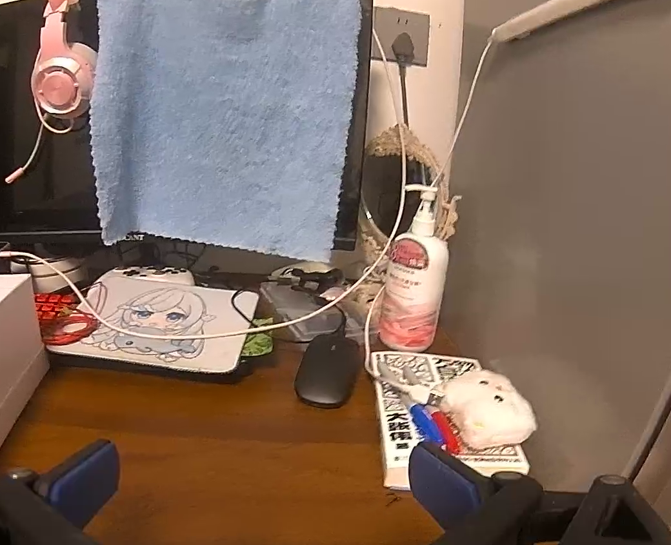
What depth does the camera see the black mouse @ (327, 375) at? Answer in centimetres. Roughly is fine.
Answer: 48 centimetres
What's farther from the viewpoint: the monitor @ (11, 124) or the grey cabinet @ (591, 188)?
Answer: the monitor
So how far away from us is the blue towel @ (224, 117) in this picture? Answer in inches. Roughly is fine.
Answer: 22 inches
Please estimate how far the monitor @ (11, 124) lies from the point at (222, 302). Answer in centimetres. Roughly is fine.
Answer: 39 centimetres
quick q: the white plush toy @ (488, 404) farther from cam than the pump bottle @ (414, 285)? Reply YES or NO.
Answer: NO
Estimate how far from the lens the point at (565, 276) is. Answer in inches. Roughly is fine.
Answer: 15 inches
